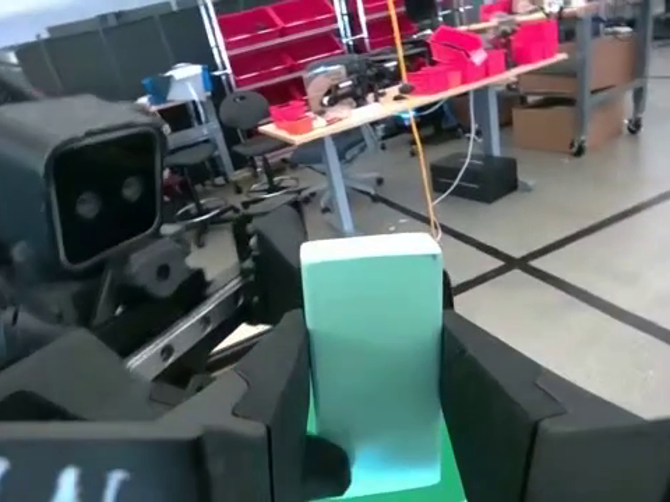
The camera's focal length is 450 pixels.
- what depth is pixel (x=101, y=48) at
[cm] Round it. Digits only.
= 363
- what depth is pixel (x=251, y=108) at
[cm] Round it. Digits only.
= 323
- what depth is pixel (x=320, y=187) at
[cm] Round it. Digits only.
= 350
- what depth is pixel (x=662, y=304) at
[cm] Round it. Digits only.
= 171
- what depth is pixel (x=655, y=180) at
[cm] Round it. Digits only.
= 259
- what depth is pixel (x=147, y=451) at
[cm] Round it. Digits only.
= 3
